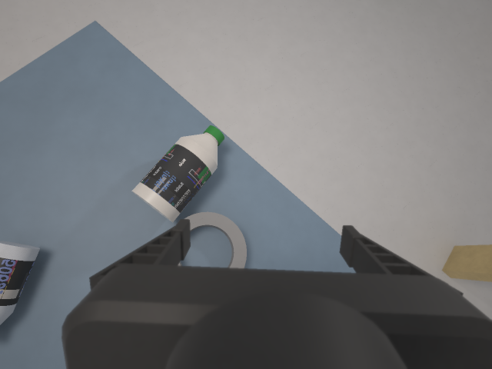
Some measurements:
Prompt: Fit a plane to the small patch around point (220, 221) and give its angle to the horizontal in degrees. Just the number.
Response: 0

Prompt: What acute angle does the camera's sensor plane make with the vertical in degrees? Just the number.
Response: 73

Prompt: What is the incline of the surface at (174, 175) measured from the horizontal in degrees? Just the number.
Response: 4

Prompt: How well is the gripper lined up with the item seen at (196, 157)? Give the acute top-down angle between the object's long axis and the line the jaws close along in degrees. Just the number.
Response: 57

